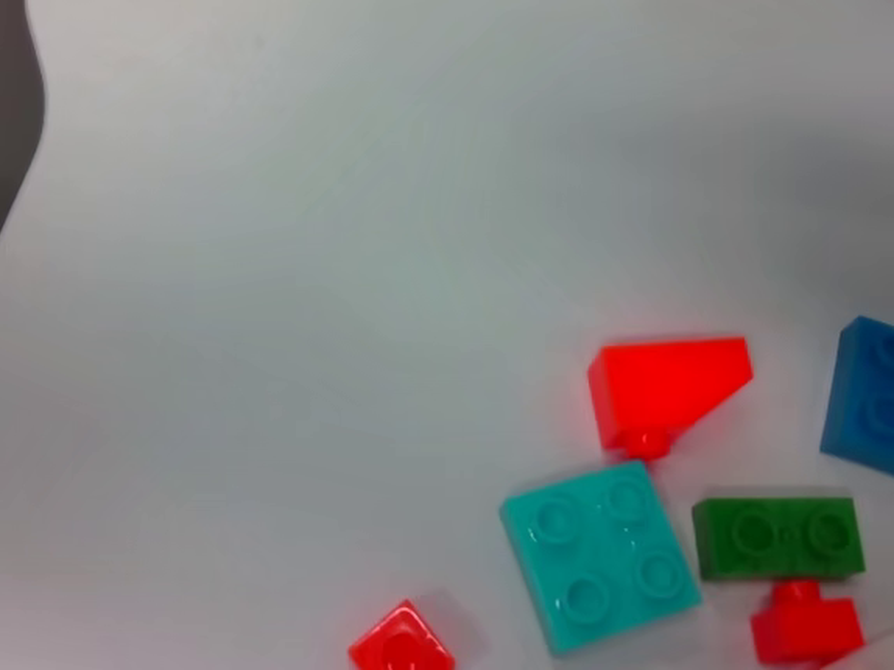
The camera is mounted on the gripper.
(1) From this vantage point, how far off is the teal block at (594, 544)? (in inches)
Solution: Somewhere near 7.4 inches.
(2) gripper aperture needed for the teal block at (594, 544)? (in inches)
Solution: Around 1.2 inches across.
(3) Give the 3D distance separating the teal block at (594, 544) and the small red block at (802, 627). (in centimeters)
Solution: It comes to 4.1 centimeters.
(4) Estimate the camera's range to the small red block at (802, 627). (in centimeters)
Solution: Maybe 18.0 centimeters.
